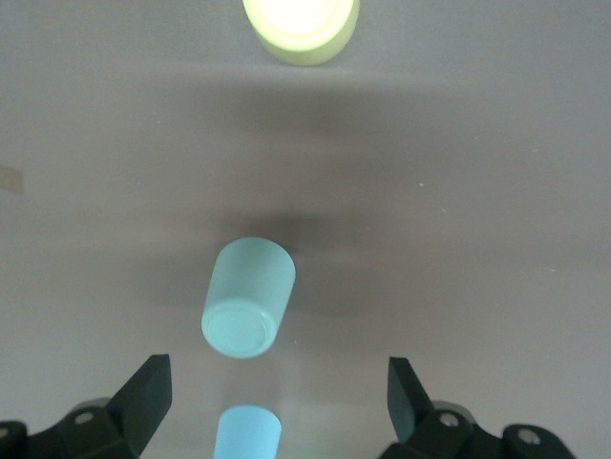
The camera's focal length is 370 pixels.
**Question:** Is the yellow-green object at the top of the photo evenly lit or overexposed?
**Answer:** Overexposed in its centre

**Question:** What's the camera's distance to the mint cup at column 246, row 299? In cm, please. A rough figure will do. Reply in plain English.
**Answer:** The camera is 27 cm from the mint cup at column 246, row 299.

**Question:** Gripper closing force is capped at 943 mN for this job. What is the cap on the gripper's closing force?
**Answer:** 943 mN

**Question:** What's the distance to point column 107, row 328 from the camera position? In cm, please. A rough figure will do. Reply in plain English.
**Answer:** Somewhere near 38 cm.

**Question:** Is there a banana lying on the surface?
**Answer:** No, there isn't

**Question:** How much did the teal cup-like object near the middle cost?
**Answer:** The photo can't show what it cost.

**Question:** Estimate the distance between the camera and point column 430, row 265. In cm, please. A rough figure will do. Reply in plain English.
**Answer:** I'd say 34 cm.

